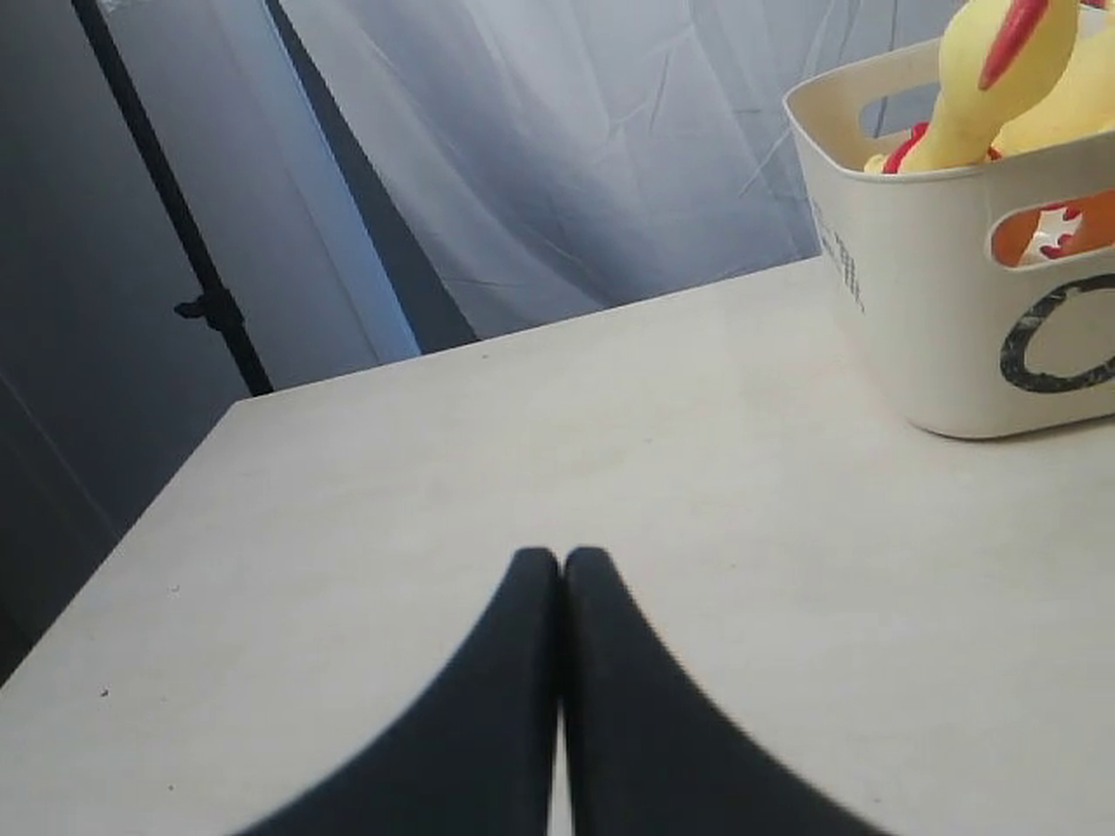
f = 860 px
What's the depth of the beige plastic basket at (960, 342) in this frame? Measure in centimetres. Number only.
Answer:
38.9
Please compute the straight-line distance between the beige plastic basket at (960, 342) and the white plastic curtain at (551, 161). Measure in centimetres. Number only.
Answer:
52.8
